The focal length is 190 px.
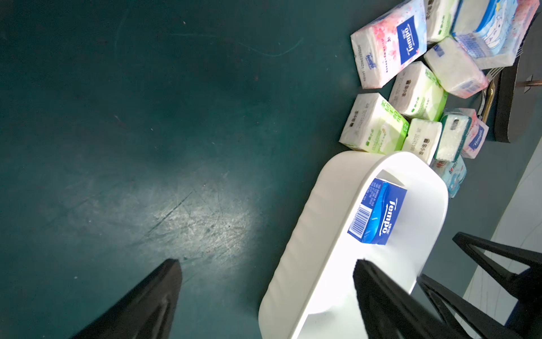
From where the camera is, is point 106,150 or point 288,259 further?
point 288,259

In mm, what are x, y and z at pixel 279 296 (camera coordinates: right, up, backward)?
(10, -123, -190)

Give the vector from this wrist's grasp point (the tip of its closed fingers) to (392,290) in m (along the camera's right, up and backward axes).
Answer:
(0.047, 0.006, 0.023)

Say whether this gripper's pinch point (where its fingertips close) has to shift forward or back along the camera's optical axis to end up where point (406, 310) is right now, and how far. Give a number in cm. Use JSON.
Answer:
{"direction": "back", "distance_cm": 3.2}

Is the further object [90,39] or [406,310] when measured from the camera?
[90,39]

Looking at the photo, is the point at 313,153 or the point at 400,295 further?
the point at 313,153

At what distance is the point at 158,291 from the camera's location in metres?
0.078

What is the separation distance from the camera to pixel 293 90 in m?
0.170

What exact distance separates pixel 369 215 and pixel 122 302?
0.217 metres

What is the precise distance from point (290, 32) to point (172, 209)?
16.5cm

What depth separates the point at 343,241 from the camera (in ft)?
0.809

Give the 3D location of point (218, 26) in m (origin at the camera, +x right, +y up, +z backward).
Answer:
(-0.035, 0.092, -0.134)

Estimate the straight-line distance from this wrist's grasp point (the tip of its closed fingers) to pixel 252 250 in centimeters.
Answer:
10.1

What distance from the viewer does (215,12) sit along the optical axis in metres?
0.131

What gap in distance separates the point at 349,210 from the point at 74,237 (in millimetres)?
199

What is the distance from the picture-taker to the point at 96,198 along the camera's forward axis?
0.415 ft

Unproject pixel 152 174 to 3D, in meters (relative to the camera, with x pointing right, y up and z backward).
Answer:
(-0.084, -0.006, -0.137)

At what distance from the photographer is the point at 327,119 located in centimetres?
19.3

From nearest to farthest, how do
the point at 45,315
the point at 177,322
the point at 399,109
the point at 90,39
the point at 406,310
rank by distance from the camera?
1. the point at 406,310
2. the point at 90,39
3. the point at 45,315
4. the point at 177,322
5. the point at 399,109

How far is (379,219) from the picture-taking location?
216mm

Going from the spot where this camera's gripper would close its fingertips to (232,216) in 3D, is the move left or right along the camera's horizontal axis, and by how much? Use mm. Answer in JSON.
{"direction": "left", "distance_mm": 33}

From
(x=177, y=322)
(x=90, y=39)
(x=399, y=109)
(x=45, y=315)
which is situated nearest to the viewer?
(x=90, y=39)

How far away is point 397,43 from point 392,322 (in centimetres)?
20.9

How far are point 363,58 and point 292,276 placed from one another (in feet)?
0.690

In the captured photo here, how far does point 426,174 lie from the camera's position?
0.649ft

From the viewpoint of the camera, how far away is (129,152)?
0.422ft

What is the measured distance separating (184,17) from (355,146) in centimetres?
17.4
